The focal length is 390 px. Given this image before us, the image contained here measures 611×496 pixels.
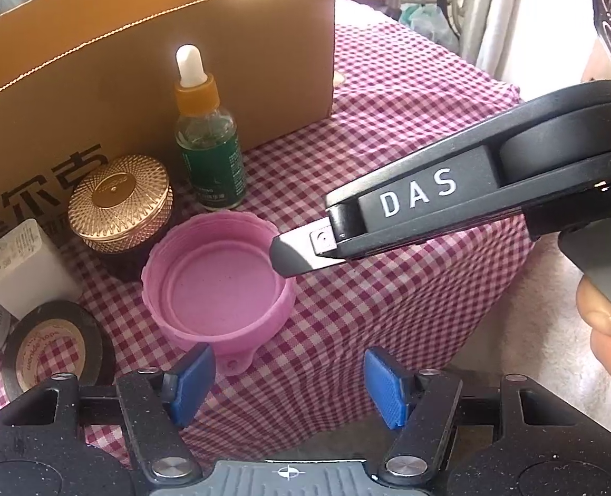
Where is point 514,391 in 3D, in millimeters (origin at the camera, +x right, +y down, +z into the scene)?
(50, 34, 81)

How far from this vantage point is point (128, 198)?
167mm

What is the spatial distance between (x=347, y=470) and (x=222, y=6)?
18.8 centimetres

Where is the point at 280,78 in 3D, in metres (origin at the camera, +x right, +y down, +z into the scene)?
(-0.014, -0.098, 0.214)

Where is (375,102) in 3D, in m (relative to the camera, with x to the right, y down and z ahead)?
(0.051, -0.105, 0.269)

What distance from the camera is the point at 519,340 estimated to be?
267mm

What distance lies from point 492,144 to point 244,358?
0.13 metres

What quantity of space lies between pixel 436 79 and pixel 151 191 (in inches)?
9.73

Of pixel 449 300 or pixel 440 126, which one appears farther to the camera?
pixel 440 126

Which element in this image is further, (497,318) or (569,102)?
(497,318)

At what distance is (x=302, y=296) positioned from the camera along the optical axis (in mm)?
185

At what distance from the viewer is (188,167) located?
19.1 cm

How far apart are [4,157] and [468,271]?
0.26 m

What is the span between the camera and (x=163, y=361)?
6.47 inches

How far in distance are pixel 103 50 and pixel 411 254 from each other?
176mm

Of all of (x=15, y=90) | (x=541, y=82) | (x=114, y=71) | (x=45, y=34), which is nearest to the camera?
(x=15, y=90)

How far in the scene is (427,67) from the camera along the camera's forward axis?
31.0 centimetres

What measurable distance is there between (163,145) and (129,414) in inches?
6.41

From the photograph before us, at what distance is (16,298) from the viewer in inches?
6.06

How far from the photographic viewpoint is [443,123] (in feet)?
0.86

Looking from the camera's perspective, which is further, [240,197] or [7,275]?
[240,197]

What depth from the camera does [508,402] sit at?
76 mm

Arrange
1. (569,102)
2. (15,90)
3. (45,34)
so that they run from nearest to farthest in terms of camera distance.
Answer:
1. (569,102)
2. (15,90)
3. (45,34)
